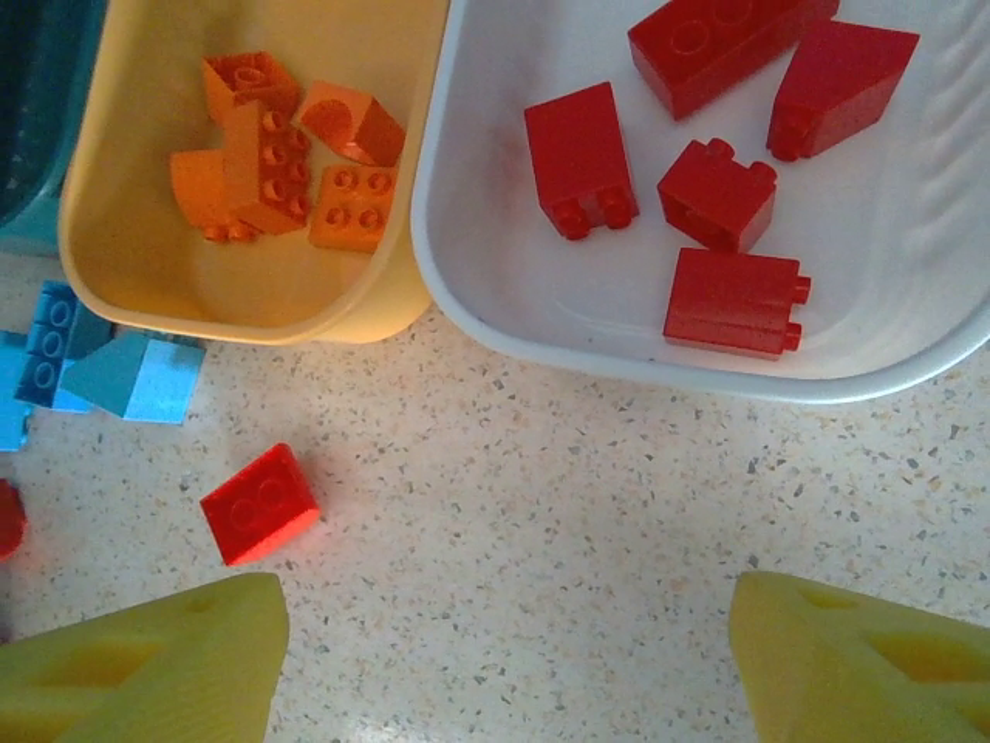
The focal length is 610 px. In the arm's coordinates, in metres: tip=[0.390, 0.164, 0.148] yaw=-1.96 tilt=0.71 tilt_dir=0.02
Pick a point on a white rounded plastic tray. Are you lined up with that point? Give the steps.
White rounded plastic tray: at (885, 215)
Going straight down, the gripper lands at: (627, 536)
Gap right in the image ≈ 0.092 m
Gap up in the image ≈ 0.106 m
Image right, in the arm's axes = (cos(yaw), sin(yaw)) = (cos(-1.96), sin(-1.96)) = (-0.379, -0.925)
Image up, in the arm's axes = (-sin(yaw), cos(yaw)) = (0.925, -0.379)
Move = gap right * image right + gap up * image up = 0.092 * (-0.379, -0.925) + 0.106 * (0.925, -0.379) = (0.063, -0.125) m
New position = tip + move = (0.390, 0.164) + (0.063, -0.125) = (0.453, 0.039) m
Distance to move = sqrt(0.063^2 + (-0.125)^2) = 0.140 m
Lined up (within 0.02 m)? 0.140 >= 0.02, so no
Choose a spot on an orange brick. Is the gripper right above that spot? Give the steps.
Orange brick: at (342, 116)
Going straight down, the gripper lands at: (627, 536)
Gap right in the image ≈ -0.103 m
Gap up in the image ≈ 0.169 m
Image right, in the arm's axes = (cos(yaw), sin(yaw)) = (cos(-1.96), sin(-1.96)) = (-0.379, -0.925)
Image up, in the arm's axes = (-sin(yaw), cos(yaw)) = (0.925, -0.379)
Move = gap right * image right + gap up * image up = -0.103 * (-0.379, -0.925) + 0.169 * (0.925, -0.379) = (0.195, 0.031) m
New position = tip + move = (0.390, 0.164) + (0.195, 0.031) = (0.585, 0.195) m
Distance to move = sqrt(0.195^2 + 0.031^2) = 0.197 m
Lined up (within 0.02 m)? 0.197 >= 0.02, so no
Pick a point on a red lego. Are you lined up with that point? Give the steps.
Red lego: at (576, 132)
Going straight down, the gripper lands at: (627, 536)
Gap right in the image ≈ -0.005 m
Gap up in the image ≈ 0.137 m
Image right, in the arm's axes = (cos(yaw), sin(yaw)) = (cos(-1.96), sin(-1.96)) = (-0.379, -0.925)
Image up, in the arm's axes = (-sin(yaw), cos(yaw)) = (0.925, -0.379)
Move = gap right * image right + gap up * image up = -0.005 * (-0.379, -0.925) + 0.137 * (0.925, -0.379) = (0.129, -0.047) m
New position = tip + move = (0.390, 0.164) + (0.129, -0.047) = (0.519, 0.117) m
Distance to move = sqrt(0.129^2 + (-0.047)^2) = 0.137 m
Lined up (within 0.02 m)? 0.137 >= 0.02, so no
